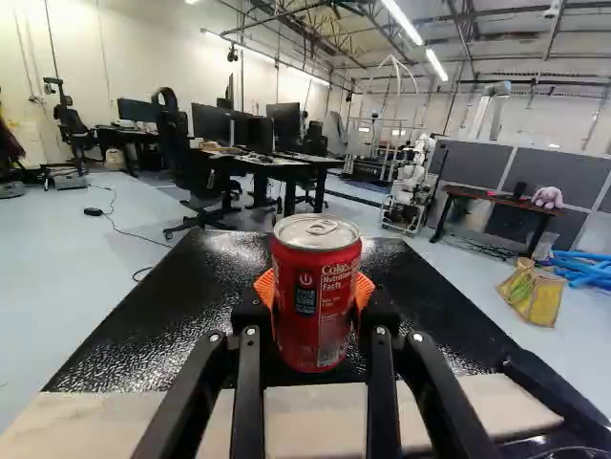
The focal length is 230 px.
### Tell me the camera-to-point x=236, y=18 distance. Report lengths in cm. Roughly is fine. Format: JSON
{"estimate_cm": 504}

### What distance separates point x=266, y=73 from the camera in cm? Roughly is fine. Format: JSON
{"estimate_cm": 602}

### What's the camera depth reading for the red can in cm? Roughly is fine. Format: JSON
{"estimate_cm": 15}

